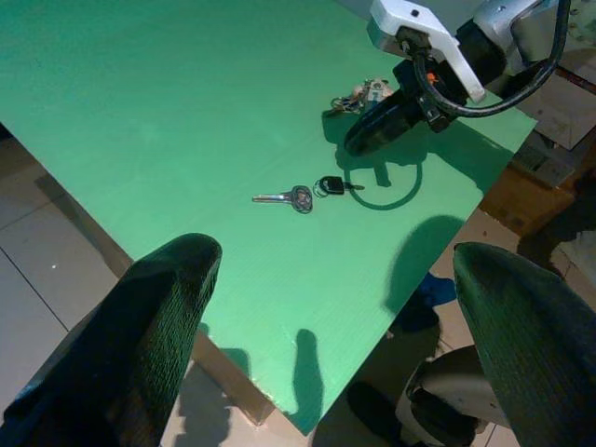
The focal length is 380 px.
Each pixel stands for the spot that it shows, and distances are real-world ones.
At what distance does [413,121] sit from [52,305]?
2.591ft

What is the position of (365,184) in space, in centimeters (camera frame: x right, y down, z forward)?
(5.8, -3.7, 35.0)

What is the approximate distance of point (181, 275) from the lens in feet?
0.251

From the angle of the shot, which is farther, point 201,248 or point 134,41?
point 134,41

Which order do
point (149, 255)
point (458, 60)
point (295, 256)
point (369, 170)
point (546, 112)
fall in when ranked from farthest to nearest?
point (546, 112)
point (369, 170)
point (295, 256)
point (458, 60)
point (149, 255)

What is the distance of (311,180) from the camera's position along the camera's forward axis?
1.117 feet

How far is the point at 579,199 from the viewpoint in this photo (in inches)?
36.58

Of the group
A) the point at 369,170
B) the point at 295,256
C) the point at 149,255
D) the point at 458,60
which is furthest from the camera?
the point at 369,170

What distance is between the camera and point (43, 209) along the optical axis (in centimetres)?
86.1

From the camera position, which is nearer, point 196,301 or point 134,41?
point 196,301

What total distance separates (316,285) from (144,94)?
0.248 m

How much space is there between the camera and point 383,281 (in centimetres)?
29.5

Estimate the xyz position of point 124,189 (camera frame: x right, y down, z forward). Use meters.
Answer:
(-0.139, -0.028, 0.296)

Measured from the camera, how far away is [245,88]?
0.397 meters

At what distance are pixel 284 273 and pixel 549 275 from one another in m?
0.217

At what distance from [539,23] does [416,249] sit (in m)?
0.178

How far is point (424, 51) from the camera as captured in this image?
236 millimetres

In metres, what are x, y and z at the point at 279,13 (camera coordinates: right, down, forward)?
(-0.030, -0.281, 0.501)

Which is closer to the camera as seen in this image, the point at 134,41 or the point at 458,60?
the point at 458,60

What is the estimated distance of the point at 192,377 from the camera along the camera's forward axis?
0.732 metres

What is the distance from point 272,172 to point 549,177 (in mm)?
837

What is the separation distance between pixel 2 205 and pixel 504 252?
1.049 meters

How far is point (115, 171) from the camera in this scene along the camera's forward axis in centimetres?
30.4
